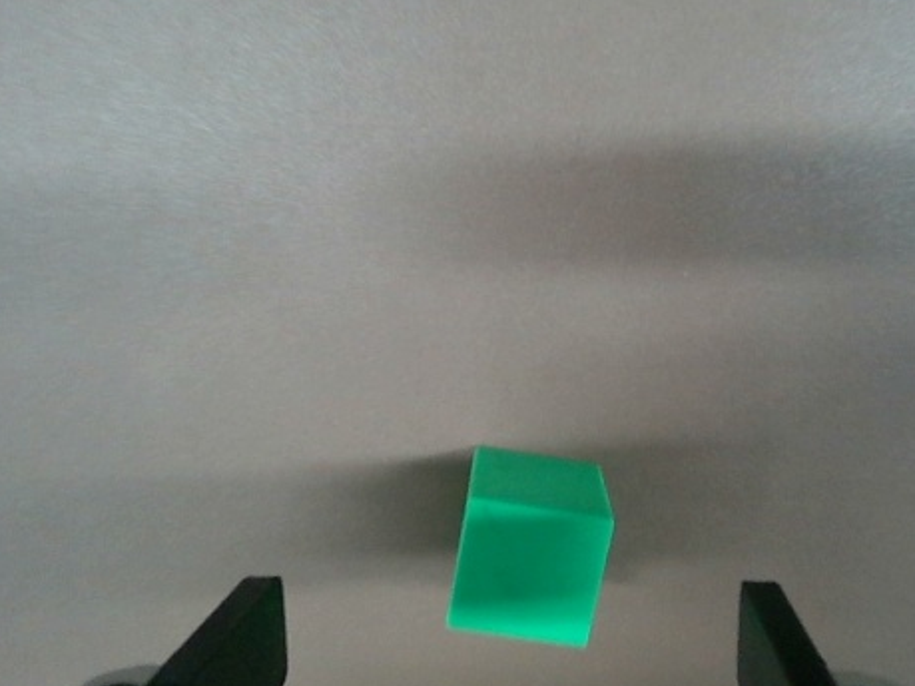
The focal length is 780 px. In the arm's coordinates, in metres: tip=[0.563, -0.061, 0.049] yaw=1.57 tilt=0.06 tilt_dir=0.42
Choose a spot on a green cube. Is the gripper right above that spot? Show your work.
Green cube: pixel (531, 547)
Going straight down, the gripper lands at: (514, 622)
Error right in the picture ≈ 0.004 m
Error up in the picture ≈ 0.017 m
Picture right, in the arm's axes = (cos(yaw), sin(yaw)) = (cos(1.57), sin(1.57)) = (0.001, 1.000)
Picture up, in the arm's axes = (-sin(yaw), cos(yaw)) = (-1.000, 0.001)
Move = error right * picture right + error up * picture up = 0.004 * (0.001, 1.000) + 0.017 * (-1.000, 0.001) = (-0.017, 0.004) m
Goal = tip + move = (0.563, -0.061) + (-0.017, 0.004) = (0.546, -0.057) m
Length of the move = sqrt((-0.017)^2 + 0.004^2) = 0.017 m
Lined up (within 0.02 m)? 0.017 < 0.02, so yes
